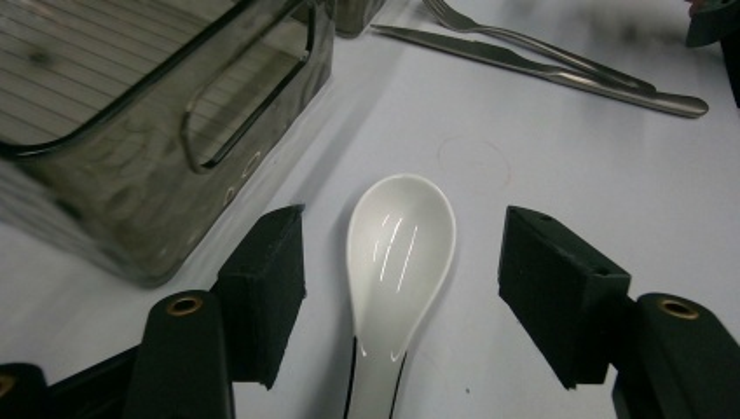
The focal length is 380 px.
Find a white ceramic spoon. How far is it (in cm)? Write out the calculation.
Position in the image: (402, 224)
Edges: (400, 373), (402, 175)
Size in the image = sqrt((402 - 400)^2 + (373 - 175)^2) = 198 px
True size: about 8.6 cm
Distance = focal length * true size / size in the image = 380 * 8.6 / 198 = 16.5 cm
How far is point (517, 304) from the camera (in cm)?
8.8
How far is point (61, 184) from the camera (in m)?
0.09
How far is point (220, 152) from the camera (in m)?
0.14
